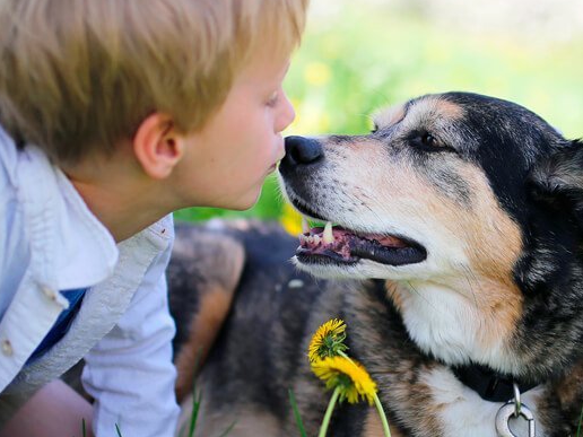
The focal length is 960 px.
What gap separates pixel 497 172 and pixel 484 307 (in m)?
0.38

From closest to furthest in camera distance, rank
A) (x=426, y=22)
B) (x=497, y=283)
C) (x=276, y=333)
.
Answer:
(x=497, y=283) → (x=276, y=333) → (x=426, y=22)

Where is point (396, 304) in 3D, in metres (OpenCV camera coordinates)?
(0.30, 0.24, 2.72)

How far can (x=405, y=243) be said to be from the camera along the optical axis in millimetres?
2595

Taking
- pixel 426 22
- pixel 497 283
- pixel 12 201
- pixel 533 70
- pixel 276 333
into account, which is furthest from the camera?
pixel 426 22

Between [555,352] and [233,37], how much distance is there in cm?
120

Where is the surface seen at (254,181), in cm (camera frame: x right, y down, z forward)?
(-8, -8, 220)

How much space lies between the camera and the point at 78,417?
281 cm

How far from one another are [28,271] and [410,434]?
45.0 inches

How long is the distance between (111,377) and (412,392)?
820 mm

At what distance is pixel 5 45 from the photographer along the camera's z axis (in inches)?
75.6

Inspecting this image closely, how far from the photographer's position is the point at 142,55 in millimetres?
1891

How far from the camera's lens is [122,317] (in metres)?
2.57

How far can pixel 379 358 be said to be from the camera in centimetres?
272

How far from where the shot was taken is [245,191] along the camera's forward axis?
86.4 inches

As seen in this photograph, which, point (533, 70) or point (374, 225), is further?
point (533, 70)

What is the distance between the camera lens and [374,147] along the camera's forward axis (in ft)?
8.97

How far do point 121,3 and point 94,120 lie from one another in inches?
9.4

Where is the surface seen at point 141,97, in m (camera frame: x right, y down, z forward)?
(-0.30, -0.24, 1.94)

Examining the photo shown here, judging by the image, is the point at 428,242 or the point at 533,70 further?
the point at 533,70

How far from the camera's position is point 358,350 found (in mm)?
2773

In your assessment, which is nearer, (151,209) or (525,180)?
(151,209)

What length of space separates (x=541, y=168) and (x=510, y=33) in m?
12.7
